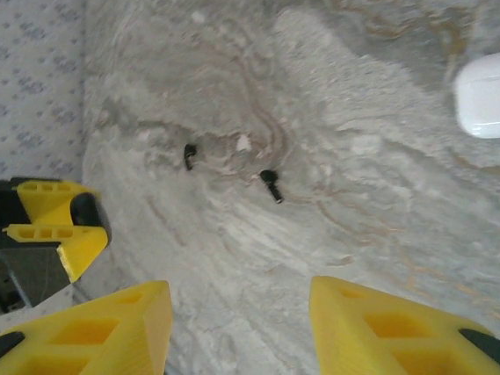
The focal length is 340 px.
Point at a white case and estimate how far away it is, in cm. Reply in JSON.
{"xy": [489, 95], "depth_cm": 17.6}
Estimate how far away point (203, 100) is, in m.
0.406
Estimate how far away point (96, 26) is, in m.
0.700
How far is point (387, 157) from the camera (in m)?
0.237
